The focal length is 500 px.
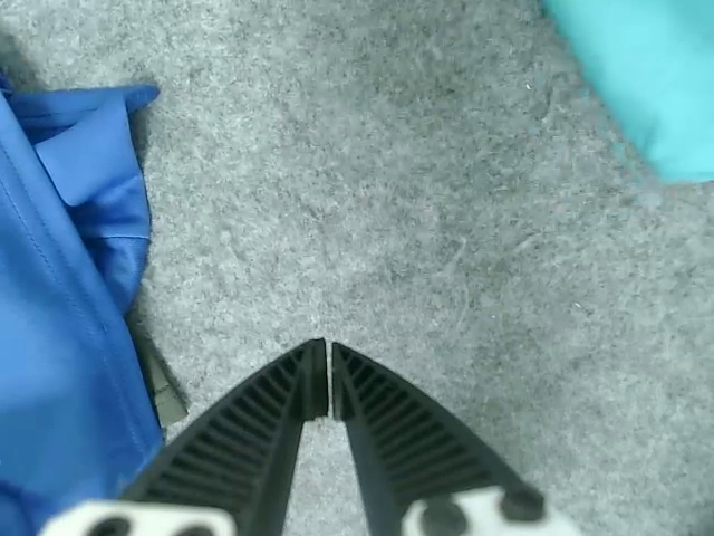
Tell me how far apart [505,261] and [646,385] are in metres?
0.093

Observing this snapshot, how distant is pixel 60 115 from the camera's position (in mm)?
232

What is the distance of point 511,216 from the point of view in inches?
9.23

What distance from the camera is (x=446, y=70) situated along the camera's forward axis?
0.735 feet

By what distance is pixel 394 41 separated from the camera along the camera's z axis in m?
0.223

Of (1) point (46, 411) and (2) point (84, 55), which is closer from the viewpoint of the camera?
(1) point (46, 411)

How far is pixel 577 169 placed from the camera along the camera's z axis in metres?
0.229

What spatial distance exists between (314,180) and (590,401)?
0.567 ft

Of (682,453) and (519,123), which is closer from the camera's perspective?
(519,123)

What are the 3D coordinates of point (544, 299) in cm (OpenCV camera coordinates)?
(9.1, 1.4, 24.1)

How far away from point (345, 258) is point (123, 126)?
112 mm

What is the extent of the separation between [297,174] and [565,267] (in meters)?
0.133

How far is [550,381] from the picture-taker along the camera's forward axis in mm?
248

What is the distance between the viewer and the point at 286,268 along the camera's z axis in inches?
9.60

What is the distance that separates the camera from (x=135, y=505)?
0.075m

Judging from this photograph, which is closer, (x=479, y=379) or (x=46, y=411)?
(x=46, y=411)

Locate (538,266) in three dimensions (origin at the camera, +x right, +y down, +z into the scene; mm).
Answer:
(87, -2, 238)

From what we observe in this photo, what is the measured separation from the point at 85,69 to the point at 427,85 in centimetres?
15.7

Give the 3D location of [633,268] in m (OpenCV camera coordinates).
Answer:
(0.130, 0.000, 0.236)

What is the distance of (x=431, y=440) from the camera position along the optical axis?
91 mm

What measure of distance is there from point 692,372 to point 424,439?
21.5 cm
